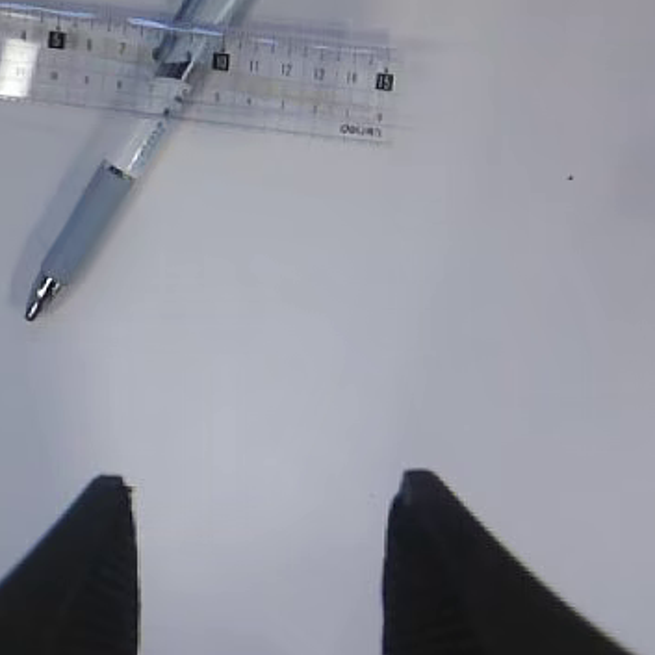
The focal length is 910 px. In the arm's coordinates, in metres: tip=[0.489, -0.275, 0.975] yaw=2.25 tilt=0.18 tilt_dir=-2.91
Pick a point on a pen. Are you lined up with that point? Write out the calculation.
Pen: at (149, 125)
Going straight down, the gripper lands at: (203, 243)
Error right in the image ~ -0.016 m
Error up in the image ~ 0.039 m
Image right, in the arm's axes = (cos(yaw), sin(yaw)) = (cos(2.25), sin(2.25)) = (-0.628, 0.778)
Image up, in the arm's axes = (-sin(yaw), cos(yaw)) = (-0.778, -0.628)
Move = error right * image right + error up * image up = -0.016 * (-0.628, 0.778) + 0.039 * (-0.778, -0.628) = (-0.020, -0.037) m
Target = tip + move = (0.489, -0.275) + (-0.020, -0.037) = (0.469, -0.312) m
Distance to move = sqrt((-0.020)**2 + (-0.037)**2) = 0.042 m
Lined up (within 0.02 m)? 0.042 >= 0.02, so no
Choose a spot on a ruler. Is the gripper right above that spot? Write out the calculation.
Ruler: at (301, 84)
Going straight down, the gripper lands at: (203, 243)
Error right in the image ~ 0.032 m
Error up in the image ~ 0.050 m
Image right, in the arm's axes = (cos(yaw), sin(yaw)) = (cos(2.25), sin(2.25)) = (-0.628, 0.778)
Image up, in the arm's axes = (-sin(yaw), cos(yaw)) = (-0.778, -0.628)
Move = error right * image right + error up * image up = 0.032 * (-0.628, 0.778) + 0.050 * (-0.778, -0.628) = (-0.059, -0.007) m
Target = tip + move = (0.489, -0.275) + (-0.059, -0.007) = (0.430, -0.282) m
Distance to move = sqrt((-0.059)**2 + (-0.007)**2) = 0.059 m
Lined up (within 0.02 m)? 0.059 >= 0.02, so no
